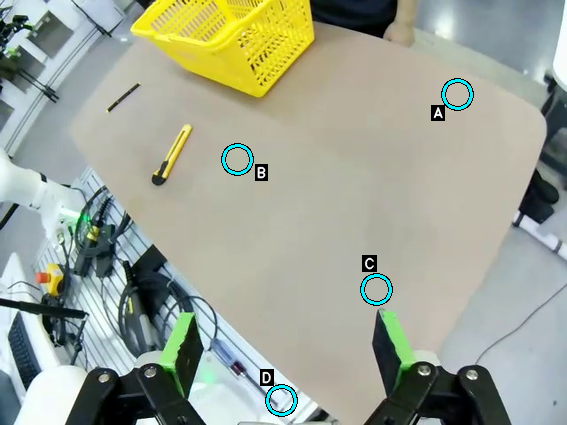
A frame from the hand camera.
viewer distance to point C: 42 cm.
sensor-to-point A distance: 47 cm.
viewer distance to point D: 55 cm.
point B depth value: 58 cm.
